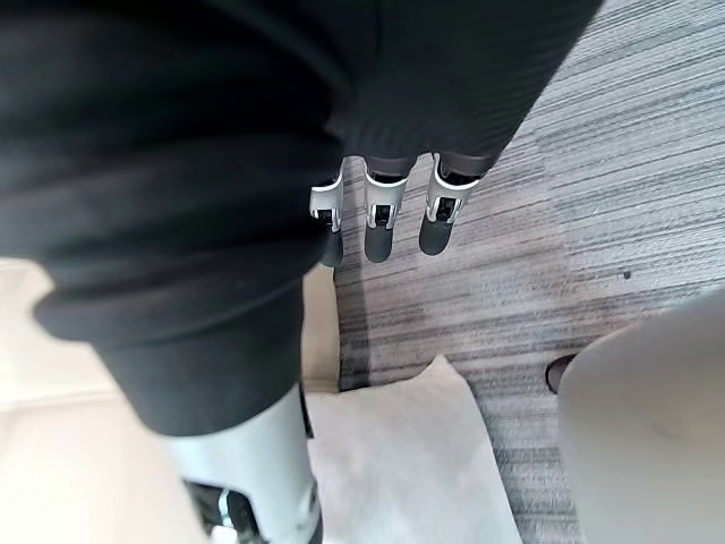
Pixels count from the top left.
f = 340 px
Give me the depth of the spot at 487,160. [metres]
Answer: 0.108
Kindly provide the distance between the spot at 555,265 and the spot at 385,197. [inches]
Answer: 18.4
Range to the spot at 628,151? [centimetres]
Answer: 50.0
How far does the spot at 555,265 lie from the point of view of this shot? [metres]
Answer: 0.518
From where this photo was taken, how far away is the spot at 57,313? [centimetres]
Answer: 4.6
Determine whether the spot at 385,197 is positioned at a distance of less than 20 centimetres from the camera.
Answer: yes
